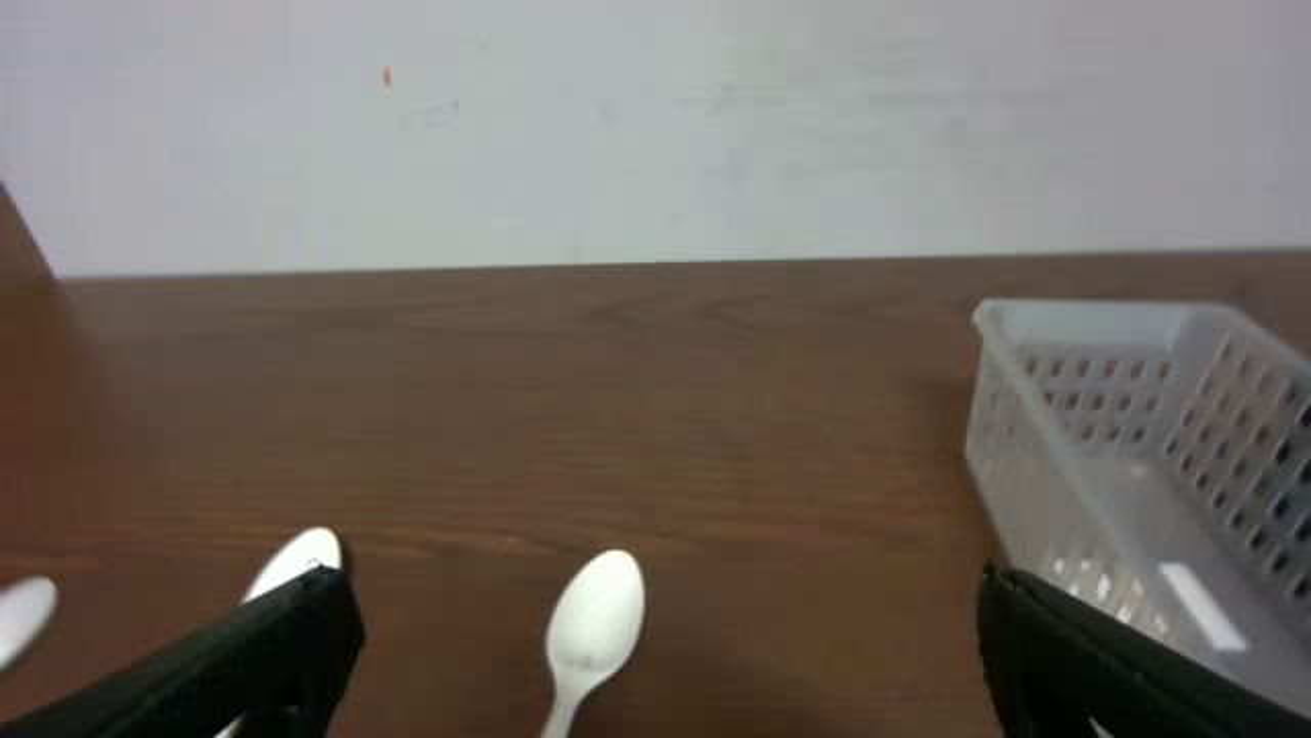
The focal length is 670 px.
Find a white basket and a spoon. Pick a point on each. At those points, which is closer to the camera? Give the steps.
White basket: pixel (1139, 439), depth ≈ 35.8 cm
Spoon: pixel (595, 628), depth ≈ 28.1 cm
Compare the depths: 28.1 < 35.8
Closer to the camera: spoon
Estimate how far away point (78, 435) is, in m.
0.412
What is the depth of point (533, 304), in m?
0.550
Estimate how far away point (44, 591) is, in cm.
30.8
